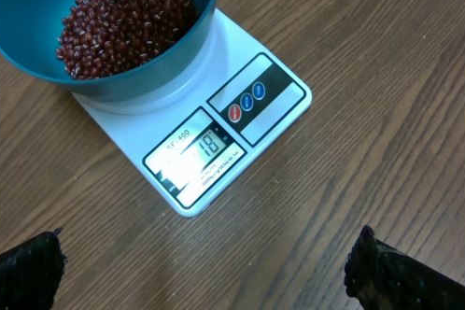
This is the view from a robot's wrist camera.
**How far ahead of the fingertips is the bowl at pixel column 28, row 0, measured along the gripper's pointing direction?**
Still 193 mm.

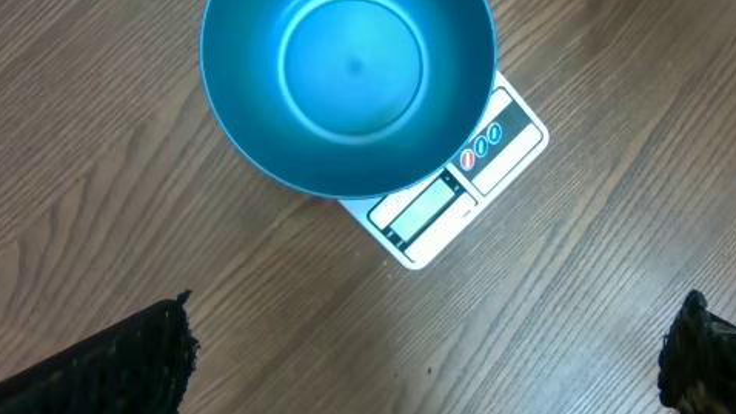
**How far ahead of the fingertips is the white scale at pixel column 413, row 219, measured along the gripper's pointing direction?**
Still 244 mm.

